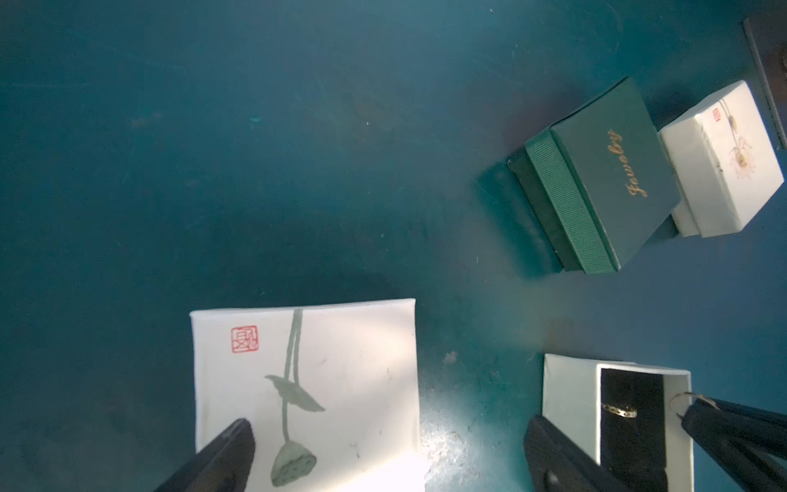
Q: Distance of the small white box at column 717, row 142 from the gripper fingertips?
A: That's about 27.9 centimetres.
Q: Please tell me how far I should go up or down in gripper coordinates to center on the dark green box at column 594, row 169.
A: The TCP, moving up or down in the end effector's frame to center on the dark green box at column 594, row 169, needs to go 6.1 centimetres up.
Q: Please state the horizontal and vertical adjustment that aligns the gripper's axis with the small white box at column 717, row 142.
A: Shift 22.8 centimetres to the right and 7.0 centimetres up.
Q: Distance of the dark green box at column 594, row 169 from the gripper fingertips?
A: That's about 15.7 centimetres.
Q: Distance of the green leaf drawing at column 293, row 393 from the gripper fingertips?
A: That's about 3.7 centimetres.
